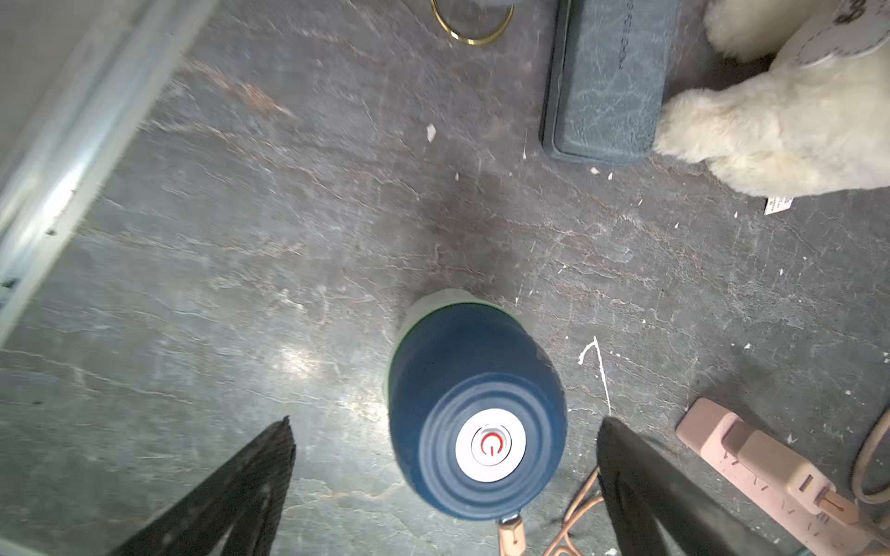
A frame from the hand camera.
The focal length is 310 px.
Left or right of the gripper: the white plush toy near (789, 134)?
right
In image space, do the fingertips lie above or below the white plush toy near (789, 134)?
below
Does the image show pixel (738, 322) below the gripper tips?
no
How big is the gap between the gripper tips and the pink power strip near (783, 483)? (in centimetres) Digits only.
28.1
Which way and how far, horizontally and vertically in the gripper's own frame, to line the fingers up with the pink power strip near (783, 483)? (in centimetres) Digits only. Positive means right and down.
(23.7, 13.7)
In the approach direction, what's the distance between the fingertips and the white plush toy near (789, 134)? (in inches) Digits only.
5.6
